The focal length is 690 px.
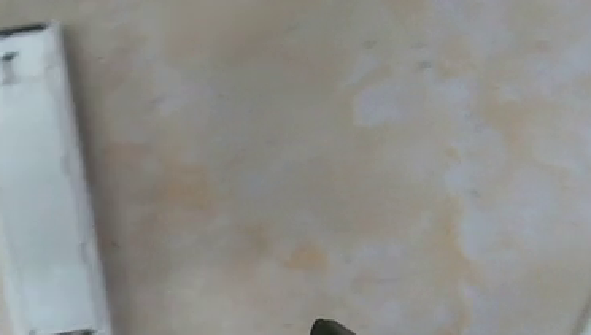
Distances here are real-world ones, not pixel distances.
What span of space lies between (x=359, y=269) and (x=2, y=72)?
0.434ft

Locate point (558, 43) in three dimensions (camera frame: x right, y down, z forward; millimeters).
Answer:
(83, -39, 246)

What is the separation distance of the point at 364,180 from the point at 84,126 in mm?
93

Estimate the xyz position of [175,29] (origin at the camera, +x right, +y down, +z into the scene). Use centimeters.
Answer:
(-3.8, -4.3, 21.6)

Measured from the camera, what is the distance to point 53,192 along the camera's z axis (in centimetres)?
19.0

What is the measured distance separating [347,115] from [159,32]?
0.216 feet

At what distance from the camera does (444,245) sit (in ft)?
0.807

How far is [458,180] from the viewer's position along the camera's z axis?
244 mm

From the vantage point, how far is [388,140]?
0.237 meters

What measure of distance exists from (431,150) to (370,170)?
2.1 centimetres

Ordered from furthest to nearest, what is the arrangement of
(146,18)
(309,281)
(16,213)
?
(309,281) > (146,18) > (16,213)

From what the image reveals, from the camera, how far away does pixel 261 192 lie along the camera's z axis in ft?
0.751

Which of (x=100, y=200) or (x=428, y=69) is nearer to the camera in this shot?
(x=100, y=200)

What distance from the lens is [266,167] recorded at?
0.228 m

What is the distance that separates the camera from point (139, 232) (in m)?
0.221

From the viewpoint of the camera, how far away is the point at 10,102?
0.184 metres

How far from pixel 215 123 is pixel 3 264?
0.262 ft

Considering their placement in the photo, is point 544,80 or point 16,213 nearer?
point 16,213

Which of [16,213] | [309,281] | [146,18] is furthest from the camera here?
[309,281]

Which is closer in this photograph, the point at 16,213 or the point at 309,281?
the point at 16,213

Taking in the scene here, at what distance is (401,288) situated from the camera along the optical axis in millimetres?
244

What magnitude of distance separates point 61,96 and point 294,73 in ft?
0.248

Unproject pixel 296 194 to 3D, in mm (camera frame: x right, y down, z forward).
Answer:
(-1, 9, 232)
